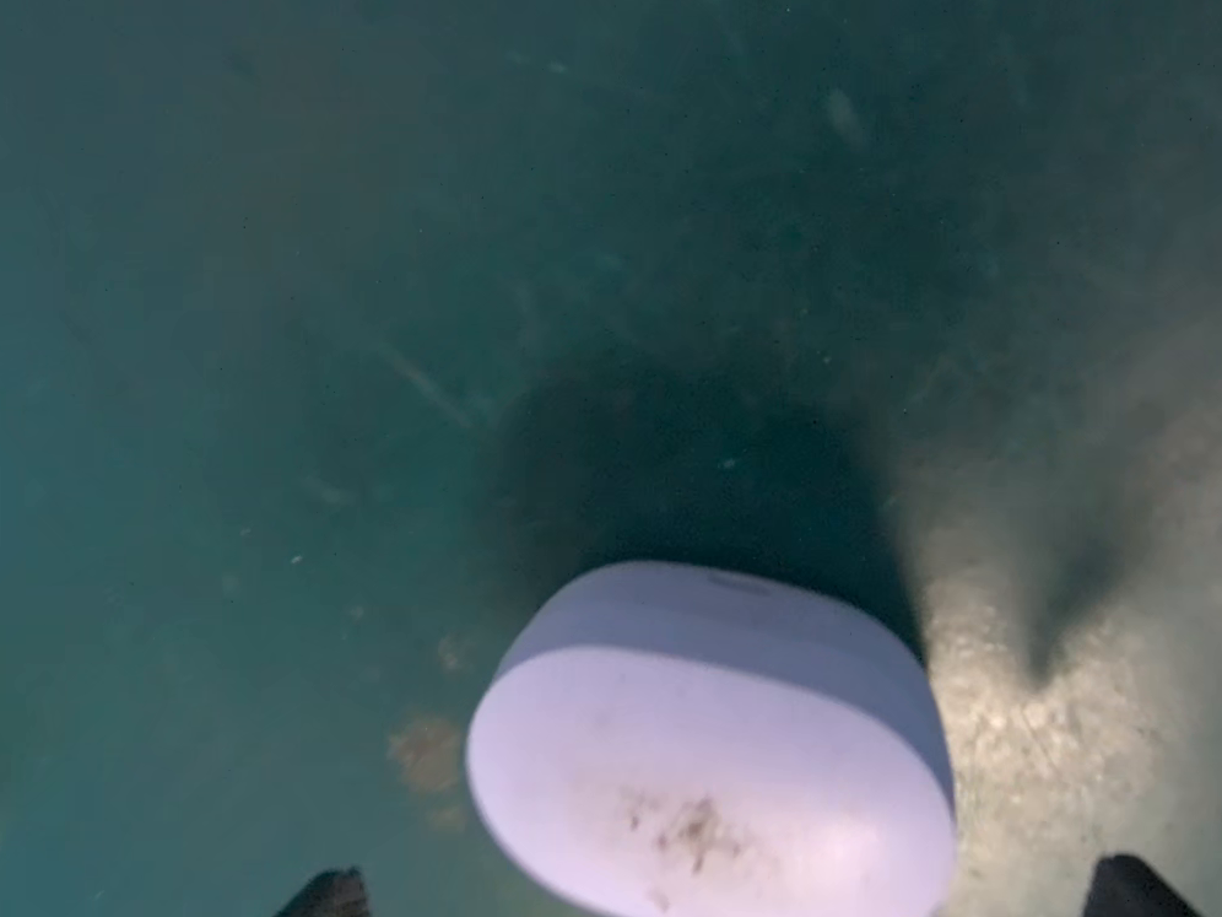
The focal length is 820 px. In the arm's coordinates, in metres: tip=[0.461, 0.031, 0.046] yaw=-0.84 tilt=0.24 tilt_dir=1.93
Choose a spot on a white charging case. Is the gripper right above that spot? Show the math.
White charging case: at (706, 750)
Spot straight below the gripper: (699, 879)
Gap right in the image ~ 0.000 m
Gap up in the image ~ 0.018 m
Image right, in the arm's axes = (cos(yaw), sin(yaw)) = (cos(-0.84), sin(-0.84)) = (0.667, -0.745)
Image up, in the arm's axes = (-sin(yaw), cos(yaw)) = (0.745, 0.667)
Move = gap right * image right + gap up * image up = 0.000 * (0.667, -0.745) + 0.018 * (0.745, 0.667) = (0.013, 0.012) m
Target = tip + move = (0.461, 0.031) + (0.013, 0.012) = (0.474, 0.043) m
Length of the move = sqrt(0.013**2 + 0.012**2) = 0.018 m
Lined up (within 0.02 m)? 0.018 < 0.02, so yes
